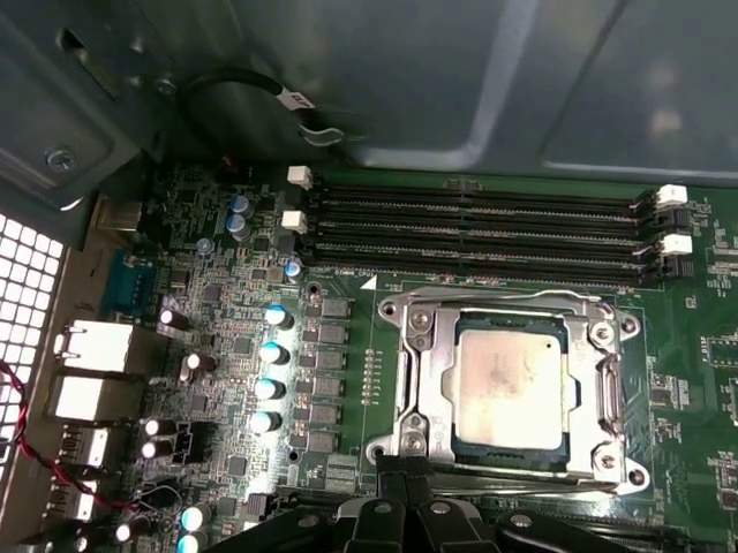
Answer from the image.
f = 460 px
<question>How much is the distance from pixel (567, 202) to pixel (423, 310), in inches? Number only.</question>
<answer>3.0</answer>
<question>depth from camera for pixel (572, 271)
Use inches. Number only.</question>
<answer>7.2</answer>
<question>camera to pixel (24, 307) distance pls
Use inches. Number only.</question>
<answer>5.7</answer>
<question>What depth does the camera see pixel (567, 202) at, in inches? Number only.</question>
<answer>7.5</answer>
